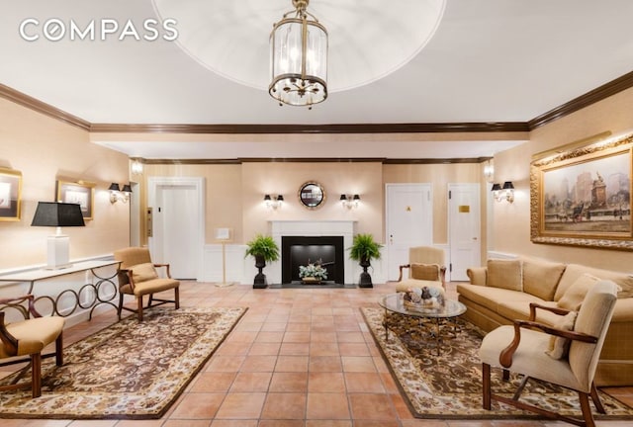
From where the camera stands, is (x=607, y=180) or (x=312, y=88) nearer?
(x=312, y=88)

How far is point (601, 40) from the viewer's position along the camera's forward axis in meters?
2.28

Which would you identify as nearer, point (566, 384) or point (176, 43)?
point (566, 384)

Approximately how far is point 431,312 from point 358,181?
351 cm

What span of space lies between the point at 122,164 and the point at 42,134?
150 centimetres

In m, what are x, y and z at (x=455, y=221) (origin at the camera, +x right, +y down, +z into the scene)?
(3.05, 0.18, 6.04)

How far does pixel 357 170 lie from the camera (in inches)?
234

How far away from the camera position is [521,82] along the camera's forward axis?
297 centimetres

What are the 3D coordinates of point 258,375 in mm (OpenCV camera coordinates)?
(-524, 1465, 2490)

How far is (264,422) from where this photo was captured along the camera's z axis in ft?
6.27

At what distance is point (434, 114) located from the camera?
3865mm

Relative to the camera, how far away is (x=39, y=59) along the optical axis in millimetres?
2549

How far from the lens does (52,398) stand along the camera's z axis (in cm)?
217

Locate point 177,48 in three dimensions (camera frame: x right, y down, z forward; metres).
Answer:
(-1.22, -1.44, 2.41)

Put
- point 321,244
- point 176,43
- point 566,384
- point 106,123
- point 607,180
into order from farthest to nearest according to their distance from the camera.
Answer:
point 321,244
point 106,123
point 607,180
point 176,43
point 566,384

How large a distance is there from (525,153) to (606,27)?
7.99ft

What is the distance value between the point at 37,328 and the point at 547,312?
4.70 meters

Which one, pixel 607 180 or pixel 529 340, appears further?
pixel 607 180

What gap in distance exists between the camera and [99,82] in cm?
296

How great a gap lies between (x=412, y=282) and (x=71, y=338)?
4.42 m

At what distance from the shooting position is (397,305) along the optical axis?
3.16m

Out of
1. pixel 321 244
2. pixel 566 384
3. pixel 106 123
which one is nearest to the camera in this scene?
pixel 566 384

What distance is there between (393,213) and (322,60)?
4421mm
